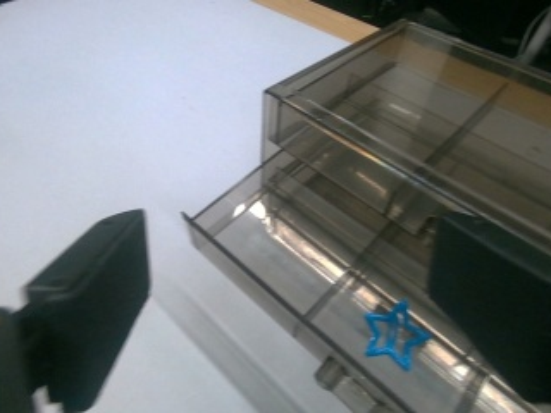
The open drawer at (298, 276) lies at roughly 240 mm from the camera.
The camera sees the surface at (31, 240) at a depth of 243 mm.
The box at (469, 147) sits 225 mm from the camera.
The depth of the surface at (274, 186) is 233 mm.
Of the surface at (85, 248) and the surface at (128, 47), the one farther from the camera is the surface at (128, 47).
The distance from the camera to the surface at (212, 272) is 238 mm.
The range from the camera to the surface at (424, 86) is 251 mm.
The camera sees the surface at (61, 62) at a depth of 386 mm.
